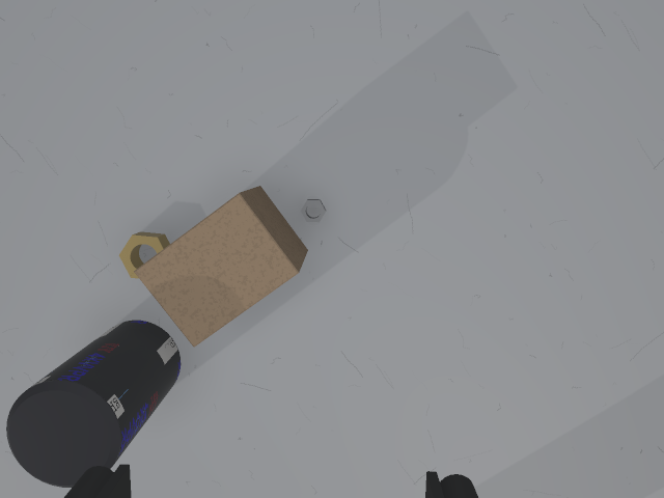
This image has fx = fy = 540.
Check: the can at pixel (92, 403) nearer than 200 millimeters to camera? no
Taking depth into account, what's the distance between the spot at pixel (203, 11) and the can at pixel (92, 403)? No need to be exact. Just about 268 millimeters.
Is the gap between the camera and the nut at pixel (134, 247) smaller than 800 millimeters? yes
Let me know the depth of the box at pixel (224, 265). No need to be exact. That's 326 millimeters.
